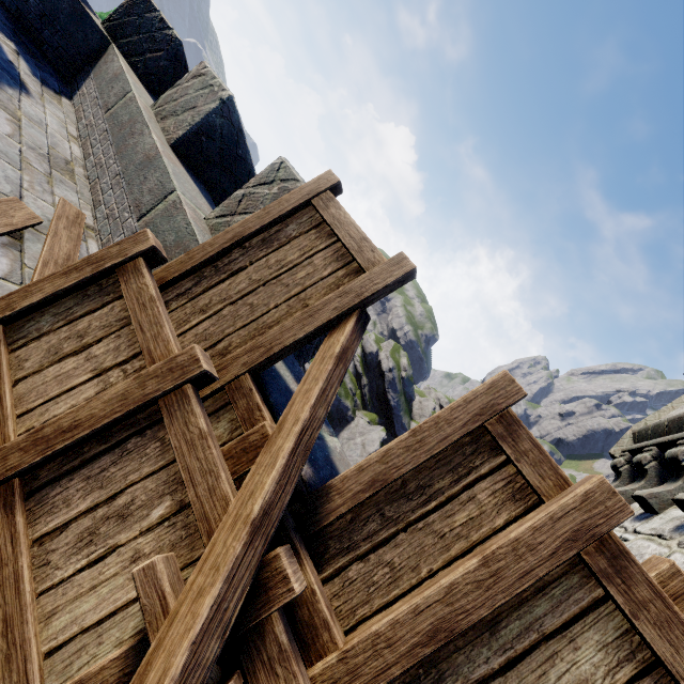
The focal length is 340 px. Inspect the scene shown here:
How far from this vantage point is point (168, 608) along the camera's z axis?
3.69ft

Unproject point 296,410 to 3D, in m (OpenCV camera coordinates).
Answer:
(-0.21, 0.32, 1.61)

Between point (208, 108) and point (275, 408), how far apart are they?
428 centimetres

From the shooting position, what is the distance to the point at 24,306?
6.33 feet

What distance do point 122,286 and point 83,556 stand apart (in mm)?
1333

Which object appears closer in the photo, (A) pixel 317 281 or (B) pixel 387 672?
(B) pixel 387 672

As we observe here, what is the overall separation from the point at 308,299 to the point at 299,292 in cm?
9

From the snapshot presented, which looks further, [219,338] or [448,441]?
[219,338]

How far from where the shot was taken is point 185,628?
1025 millimetres

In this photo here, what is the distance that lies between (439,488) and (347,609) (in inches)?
26.4

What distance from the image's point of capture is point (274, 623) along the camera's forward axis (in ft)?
3.99

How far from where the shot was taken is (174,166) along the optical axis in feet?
13.0

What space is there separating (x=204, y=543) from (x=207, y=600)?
1.03ft

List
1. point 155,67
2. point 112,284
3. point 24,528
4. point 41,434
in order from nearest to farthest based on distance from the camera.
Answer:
point 24,528
point 41,434
point 112,284
point 155,67

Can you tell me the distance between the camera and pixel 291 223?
248cm

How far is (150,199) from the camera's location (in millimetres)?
3500

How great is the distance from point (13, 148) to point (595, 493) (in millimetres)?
5271

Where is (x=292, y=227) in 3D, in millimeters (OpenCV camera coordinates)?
(-358, -827, 2461)

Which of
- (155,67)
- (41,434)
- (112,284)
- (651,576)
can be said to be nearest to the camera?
(651,576)

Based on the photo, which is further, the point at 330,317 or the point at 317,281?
the point at 317,281

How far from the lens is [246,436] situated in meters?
1.66

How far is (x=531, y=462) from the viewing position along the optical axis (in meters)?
1.59

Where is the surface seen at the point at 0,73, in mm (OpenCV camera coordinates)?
(-4037, -3178, 4043)
